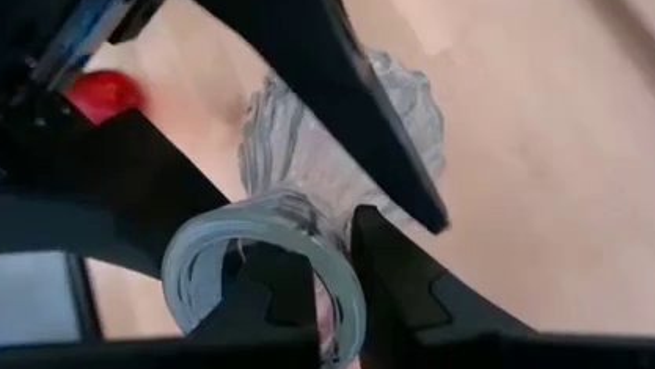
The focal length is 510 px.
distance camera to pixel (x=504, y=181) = 33.8 cm.
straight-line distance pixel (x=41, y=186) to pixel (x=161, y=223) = 2.7 cm.
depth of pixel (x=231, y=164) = 43.5 cm.
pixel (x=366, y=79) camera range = 9.6 cm.
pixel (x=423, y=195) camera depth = 10.8 cm.
